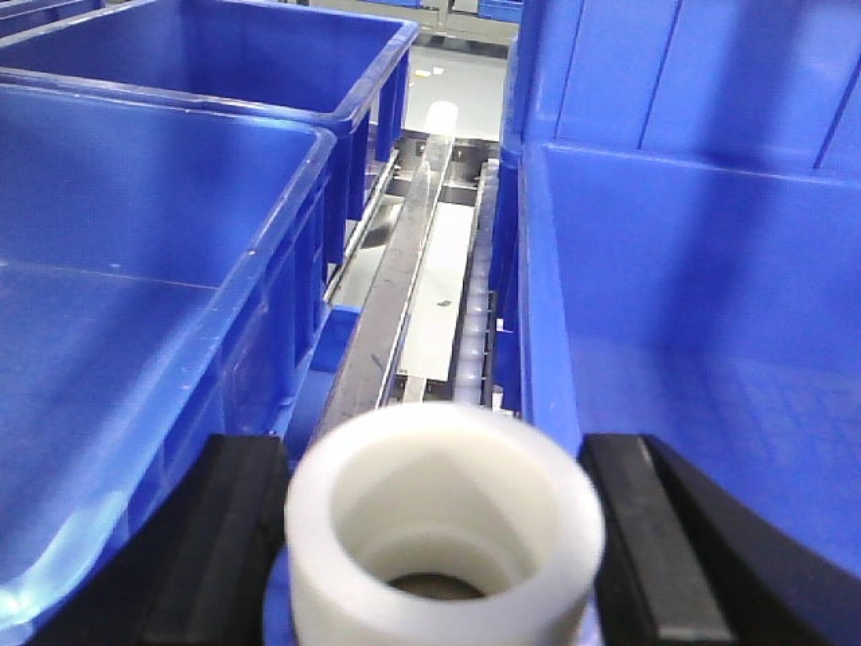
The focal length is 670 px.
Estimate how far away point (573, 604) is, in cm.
8.2
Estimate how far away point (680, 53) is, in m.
0.466
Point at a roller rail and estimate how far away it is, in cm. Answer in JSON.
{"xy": [472, 307], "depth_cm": 63.8}
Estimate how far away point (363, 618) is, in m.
0.075
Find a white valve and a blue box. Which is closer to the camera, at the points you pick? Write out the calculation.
White valve: at (443, 518), depth ~ 11.0 cm
Blue box: at (686, 351), depth ~ 56.5 cm
Comparison: 11.0 < 56.5
Answer: white valve
